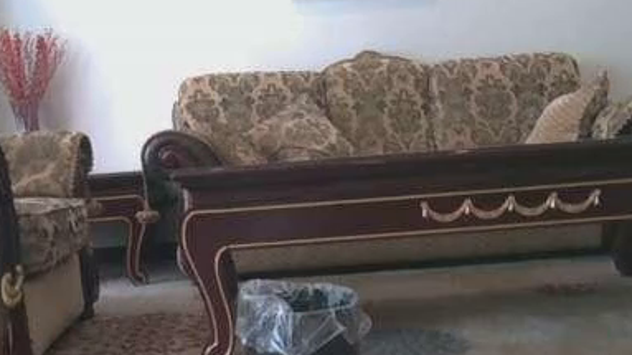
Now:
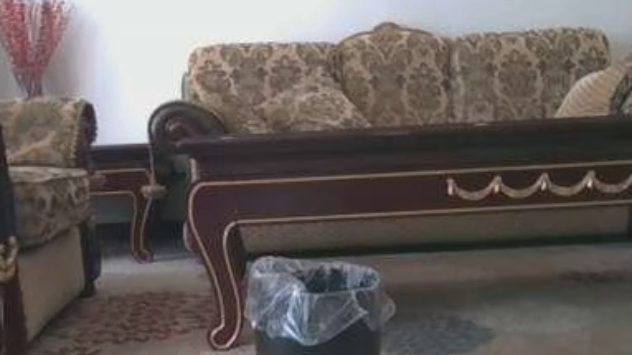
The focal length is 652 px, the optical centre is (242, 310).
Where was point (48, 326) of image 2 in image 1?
[52, 348]
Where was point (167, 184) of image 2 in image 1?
[160, 209]
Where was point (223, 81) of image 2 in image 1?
[212, 110]
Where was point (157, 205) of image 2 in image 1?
[151, 229]
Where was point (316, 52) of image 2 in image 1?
[300, 80]
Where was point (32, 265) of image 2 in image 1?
[36, 290]
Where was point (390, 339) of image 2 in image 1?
[373, 352]
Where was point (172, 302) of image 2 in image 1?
[168, 323]
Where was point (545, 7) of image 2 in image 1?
[518, 33]
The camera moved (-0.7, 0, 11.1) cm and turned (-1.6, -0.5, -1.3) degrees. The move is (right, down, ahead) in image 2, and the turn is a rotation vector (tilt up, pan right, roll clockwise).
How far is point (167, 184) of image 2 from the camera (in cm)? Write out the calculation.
Same point in image 1: (160, 209)
Lens distortion: small
With the camera's turn undone = (160, 209) rotated by (1.6, 0.5, 1.3) degrees = (168, 189)
Parallax in y = 189 - 184 = 5 px, too small to triangulate
Estimated depth ~ 283.6 cm
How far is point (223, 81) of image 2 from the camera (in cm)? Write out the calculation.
Same point in image 1: (212, 110)
Lens distortion: small
With the camera's turn undone = (212, 110) rotated by (1.6, 0.5, 1.3) degrees = (222, 89)
Parallax in y = 89 - 81 = 8 px, too small to triangulate
Estimated depth ~ 313.1 cm
